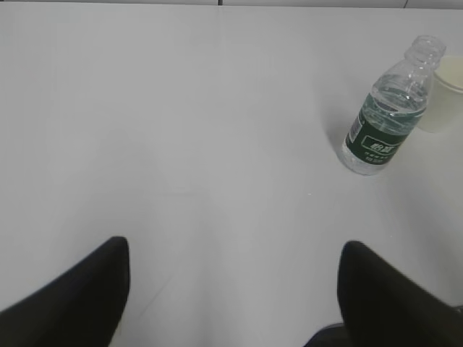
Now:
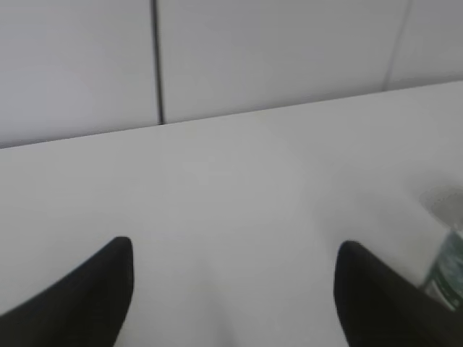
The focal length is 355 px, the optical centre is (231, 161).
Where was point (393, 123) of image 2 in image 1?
[410, 36]
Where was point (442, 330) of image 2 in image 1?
on the gripper
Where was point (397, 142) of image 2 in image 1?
[405, 51]
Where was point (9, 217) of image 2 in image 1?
[128, 53]
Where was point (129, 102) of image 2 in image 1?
out of view
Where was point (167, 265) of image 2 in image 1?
[222, 97]
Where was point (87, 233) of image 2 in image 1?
[175, 70]
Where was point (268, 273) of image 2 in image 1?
[280, 112]
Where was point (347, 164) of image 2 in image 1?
[358, 60]
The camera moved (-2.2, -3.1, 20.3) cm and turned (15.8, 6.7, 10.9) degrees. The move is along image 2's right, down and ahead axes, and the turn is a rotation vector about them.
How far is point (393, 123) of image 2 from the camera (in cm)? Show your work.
Same point in image 1: (410, 36)
Lens distortion: small
With the camera's turn undone = (410, 36) rotated by (-15.8, -6.7, -10.9) degrees = (336, 117)
Disparity in x = 336 - 393 = -57 px
Pixels from centre = 336 - 231 = 105 px
Depth = (focal length · move right - pixels from centre · move ahead) / disparity = (355 · (-2.2) - 105 · 20.3) / (-57) = (-781 - 2131.5) / (-57) = -2912.5 / (-57) = 51.1 cm
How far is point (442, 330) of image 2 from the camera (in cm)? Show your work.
Same point in image 1: it moves with the camera, so can't triangulate
Depth by eye ≈ 7.2 cm
